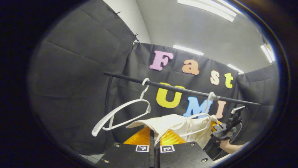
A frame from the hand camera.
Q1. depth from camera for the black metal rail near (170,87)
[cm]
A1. It's about 31.0 cm away.

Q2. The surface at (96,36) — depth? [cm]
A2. It's 58.9 cm away.

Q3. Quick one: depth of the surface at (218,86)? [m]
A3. Close to 0.885 m.

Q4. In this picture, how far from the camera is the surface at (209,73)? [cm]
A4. About 95.1 cm.

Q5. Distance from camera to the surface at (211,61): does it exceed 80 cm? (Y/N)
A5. Y.

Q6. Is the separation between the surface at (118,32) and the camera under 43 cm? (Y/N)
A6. N.

